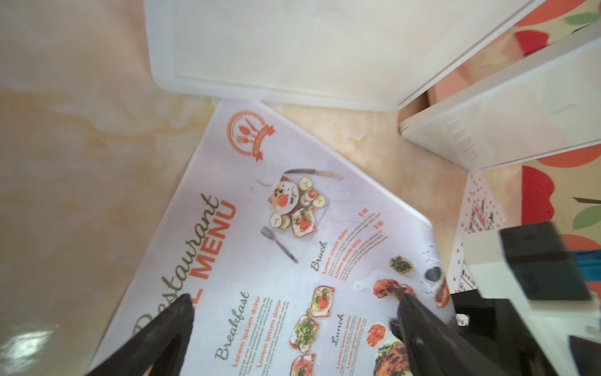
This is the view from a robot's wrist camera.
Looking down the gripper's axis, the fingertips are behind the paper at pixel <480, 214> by 9.7 inches.
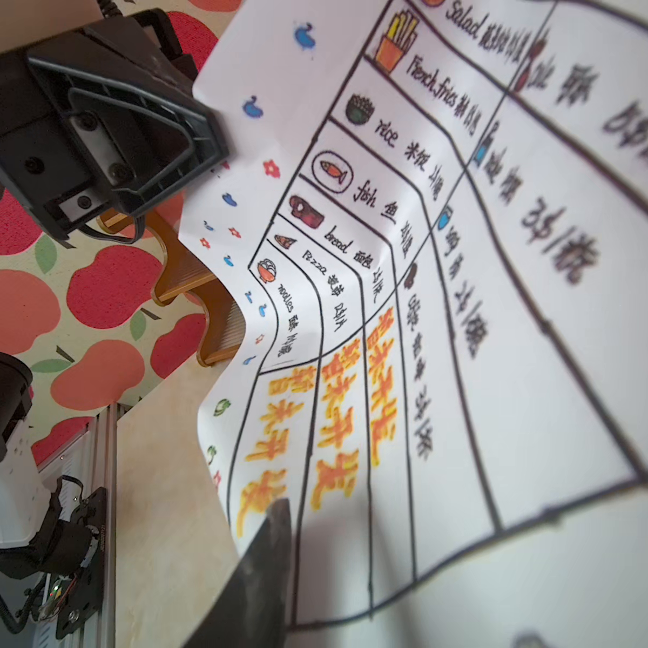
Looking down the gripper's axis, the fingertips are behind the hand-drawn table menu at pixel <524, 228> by 0.3 inches.
